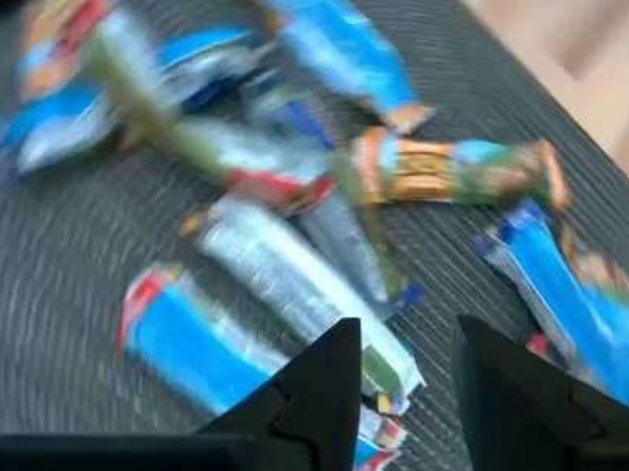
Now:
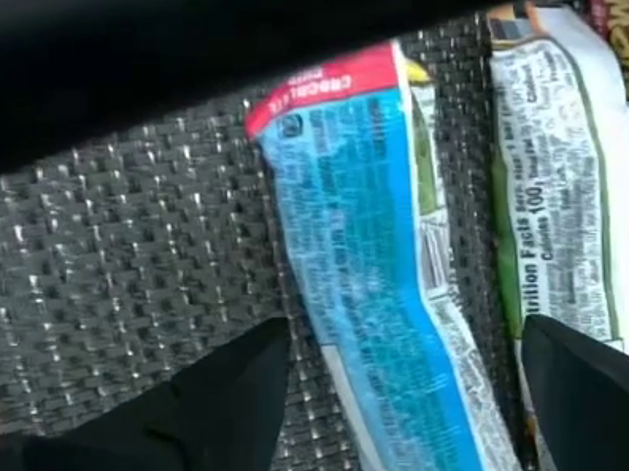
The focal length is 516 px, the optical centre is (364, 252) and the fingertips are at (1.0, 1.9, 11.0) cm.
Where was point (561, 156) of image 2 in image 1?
[261, 259]
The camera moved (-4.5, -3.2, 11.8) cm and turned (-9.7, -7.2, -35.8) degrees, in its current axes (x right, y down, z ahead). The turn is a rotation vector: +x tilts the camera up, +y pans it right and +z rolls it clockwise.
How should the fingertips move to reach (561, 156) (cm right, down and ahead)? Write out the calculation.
In image 1: (261, 259)
Lens distortion: small
Without the rotation = (261, 259) rotated by (9.7, 7.2, 35.8) degrees = (364, 134)
Disparity in x = 364 − 561 = -197 px
Pixels from centre = 364 − 364 = 0 px
Depth = (focal length × move right − pixels from centre × move ahead) / disparity = (516 × (-4.5) − 0 × 11.8) / (-197) = (-2322 − 0) / (-197) = -2322 / (-197) = 11.8 cm
Right of the camera = (x − centre x) × depth / focal length = (561 − 364) × 11.8 / 516 = 4.5 cm
Down from the camera = (y − centre y) × depth / focal length = (156 − 252) × 11.8 / 516 = -2.2 cm
Offset = (right, down, depth) − fingertips = (4.5, -2.2, 11.8) − (1.0, 1.9, 11.0) = (3.5, -4.1, 0.8) cm
Would the fingertips close on that exact spot? no
